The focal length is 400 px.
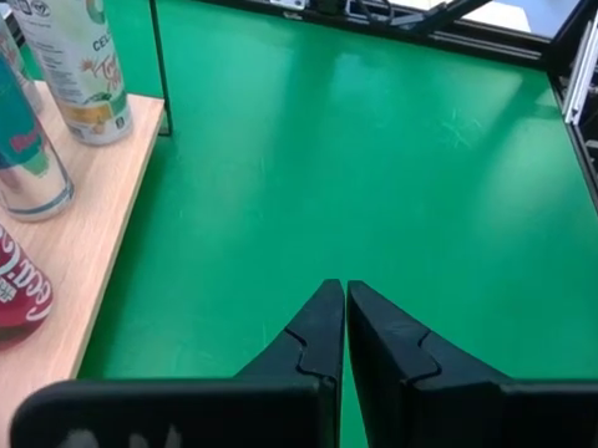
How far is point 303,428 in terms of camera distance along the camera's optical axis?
3.6 cm

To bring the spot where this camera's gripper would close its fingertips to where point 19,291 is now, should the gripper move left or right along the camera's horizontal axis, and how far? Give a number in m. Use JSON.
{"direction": "left", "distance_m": 0.178}

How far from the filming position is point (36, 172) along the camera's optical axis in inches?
11.30

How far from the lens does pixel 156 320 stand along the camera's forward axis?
33.3cm

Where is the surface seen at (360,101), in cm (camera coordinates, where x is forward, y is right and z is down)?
(53.0, 8.1, -16.1)

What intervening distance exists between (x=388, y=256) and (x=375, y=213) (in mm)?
53

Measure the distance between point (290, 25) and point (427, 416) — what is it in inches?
25.34

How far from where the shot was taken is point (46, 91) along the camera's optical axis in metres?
0.40

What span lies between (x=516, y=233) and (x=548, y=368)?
0.492ft

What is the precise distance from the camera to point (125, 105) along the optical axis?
365 millimetres

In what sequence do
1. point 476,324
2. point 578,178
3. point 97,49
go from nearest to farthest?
point 97,49
point 476,324
point 578,178

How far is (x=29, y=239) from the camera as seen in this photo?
30.8 cm

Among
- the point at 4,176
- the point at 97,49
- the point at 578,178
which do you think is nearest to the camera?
the point at 4,176

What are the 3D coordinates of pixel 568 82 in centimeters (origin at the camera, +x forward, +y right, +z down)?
(61.1, 41.7, -21.8)

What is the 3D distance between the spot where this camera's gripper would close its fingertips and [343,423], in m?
0.24

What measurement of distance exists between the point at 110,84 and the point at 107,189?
0.289 ft

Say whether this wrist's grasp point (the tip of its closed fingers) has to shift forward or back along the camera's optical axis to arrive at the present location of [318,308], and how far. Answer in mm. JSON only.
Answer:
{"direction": "back", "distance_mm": 23}

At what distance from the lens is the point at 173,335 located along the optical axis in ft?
1.07

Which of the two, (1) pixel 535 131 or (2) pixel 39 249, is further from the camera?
(1) pixel 535 131

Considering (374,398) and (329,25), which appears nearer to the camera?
(374,398)

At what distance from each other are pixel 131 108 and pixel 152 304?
0.20 meters

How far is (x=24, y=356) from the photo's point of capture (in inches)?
10.24

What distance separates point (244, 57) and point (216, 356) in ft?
1.31

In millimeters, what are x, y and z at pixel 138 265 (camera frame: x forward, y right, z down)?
(361, -142, 37)

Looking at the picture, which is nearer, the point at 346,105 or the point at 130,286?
the point at 130,286

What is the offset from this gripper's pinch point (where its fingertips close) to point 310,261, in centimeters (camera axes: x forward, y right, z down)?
(27.7, -0.1, 1.6)

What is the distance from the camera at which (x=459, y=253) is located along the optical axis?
0.42 metres
